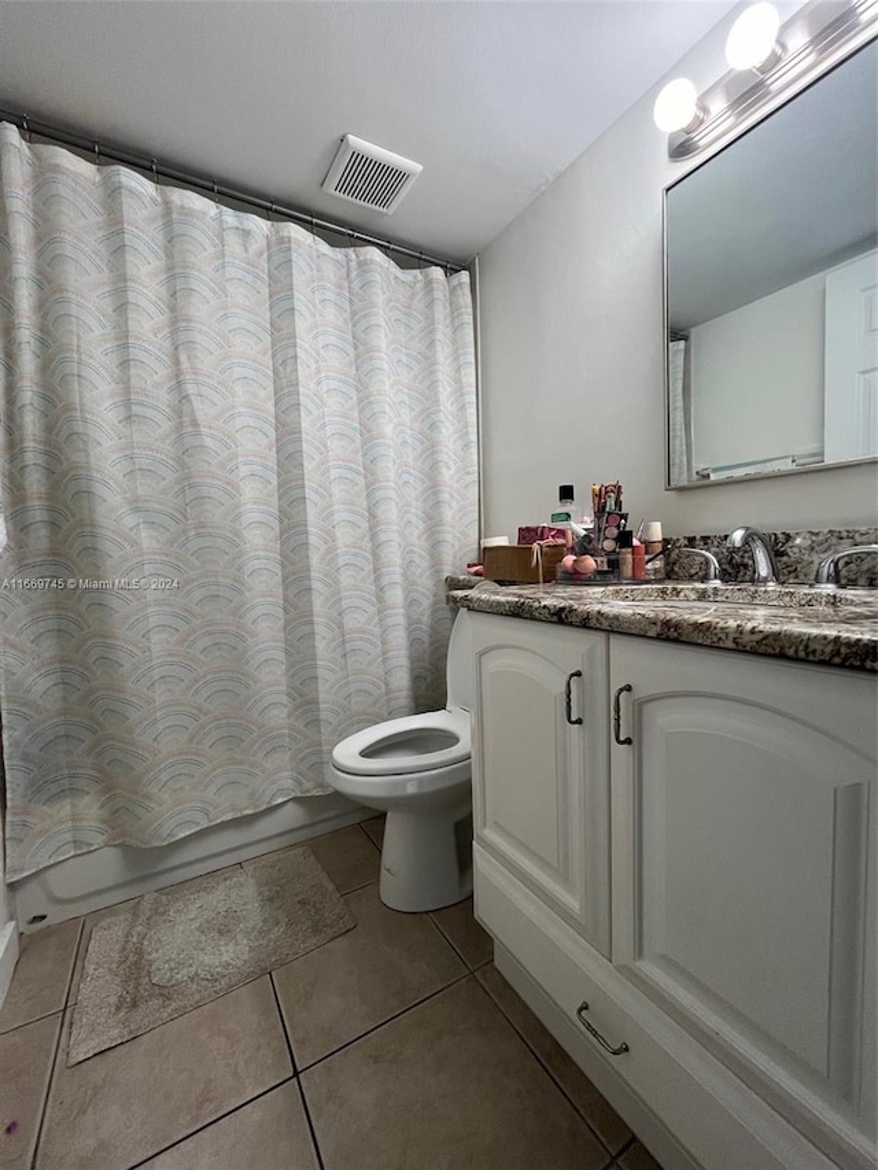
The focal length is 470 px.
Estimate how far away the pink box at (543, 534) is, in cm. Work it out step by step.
Endpoints: (517, 535), (569, 533)
Real span: about 14.6 cm
Apparent span = sqrt((569 - 517)^2 + (535 - 533)^2) = 52 px
Distance from the camera = focal length * real span / apparent span = 470 * 14.6 / 52 = 132.0 cm
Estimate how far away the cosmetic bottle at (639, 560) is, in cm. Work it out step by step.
Endpoints: (639, 540), (638, 581)
Real span: about 10.3 cm
Apparent span = sqrt((639 - 638)^2 + (581 - 540)^2) = 41 px
Distance from the camera = focal length * real span / apparent span = 470 * 10.3 / 41 = 118.1 cm
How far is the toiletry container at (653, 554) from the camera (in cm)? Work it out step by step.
Endpoints: (653, 520), (655, 580)
Real span: about 15.3 cm
Apparent span = sqrt((655 - 653)^2 + (580 - 520)^2) = 60 px
Distance from the camera = focal length * real span / apparent span = 470 * 15.3 / 60 = 119.8 cm
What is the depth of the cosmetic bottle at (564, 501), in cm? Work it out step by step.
Endpoints: (563, 484), (563, 523)
Real span: about 12.3 cm
Apparent span = 523 - 484 = 39 px
Distance from the camera = focal length * real span / apparent span = 470 * 12.3 / 39 = 148.2 cm
